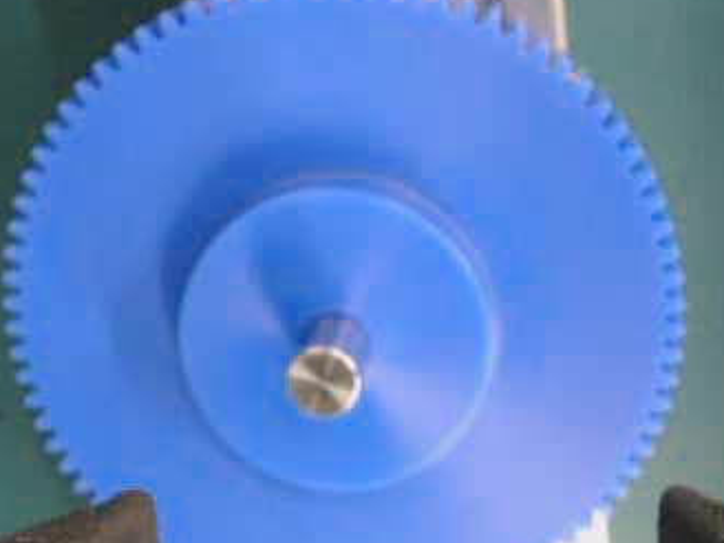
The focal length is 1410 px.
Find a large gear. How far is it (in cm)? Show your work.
Location: (345, 296)
Edge pixels: (100, 64), (584, 522)
Span in pixels = √((584 - 100)² + (522 - 64)²) = 666 px
Actual span ≈ 11.9 cm
Distance = focal length × actual span / span in pixels = 1410 × 11.9 / 666 = 25.2 cm
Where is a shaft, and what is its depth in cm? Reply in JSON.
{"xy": [325, 380], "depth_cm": 22.7}
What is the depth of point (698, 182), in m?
0.291
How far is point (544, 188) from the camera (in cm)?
24.1
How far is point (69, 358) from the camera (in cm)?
25.7
